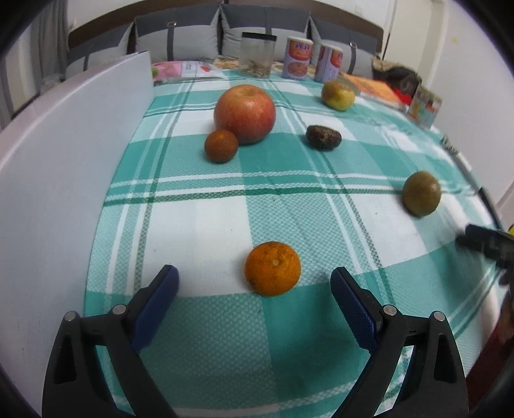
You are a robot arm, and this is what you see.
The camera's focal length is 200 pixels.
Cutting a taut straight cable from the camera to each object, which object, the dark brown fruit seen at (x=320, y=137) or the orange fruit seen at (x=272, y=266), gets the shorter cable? The orange fruit
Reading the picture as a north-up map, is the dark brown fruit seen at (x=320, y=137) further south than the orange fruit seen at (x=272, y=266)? No
